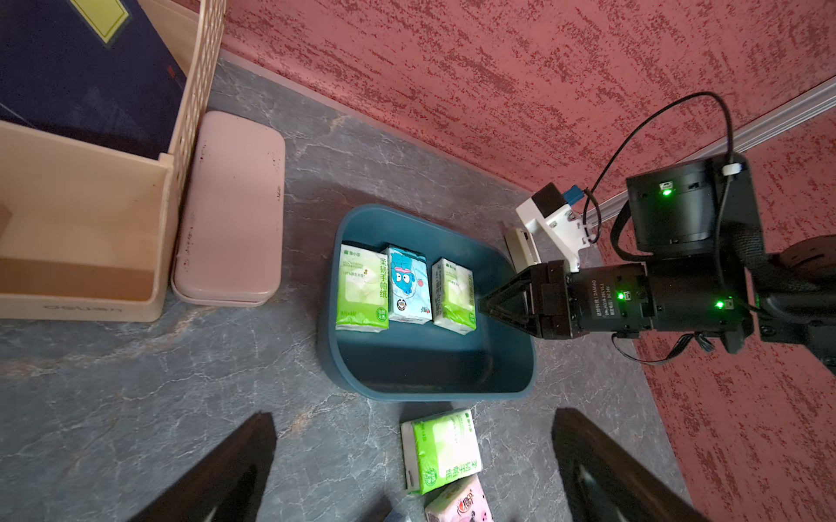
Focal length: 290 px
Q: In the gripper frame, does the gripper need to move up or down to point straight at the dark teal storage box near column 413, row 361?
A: down
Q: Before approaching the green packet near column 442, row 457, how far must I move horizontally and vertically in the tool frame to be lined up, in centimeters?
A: right: 2.5 cm; down: 18.3 cm
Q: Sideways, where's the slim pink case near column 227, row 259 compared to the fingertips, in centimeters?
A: left: 14.2 cm
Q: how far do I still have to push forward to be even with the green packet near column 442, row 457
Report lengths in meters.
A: 0.099 m
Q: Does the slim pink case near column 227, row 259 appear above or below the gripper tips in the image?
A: above
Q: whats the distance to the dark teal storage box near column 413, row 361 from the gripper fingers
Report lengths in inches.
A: 8.8 in
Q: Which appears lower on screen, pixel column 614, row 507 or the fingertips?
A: pixel column 614, row 507
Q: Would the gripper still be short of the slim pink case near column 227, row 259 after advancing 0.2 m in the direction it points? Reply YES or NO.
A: NO
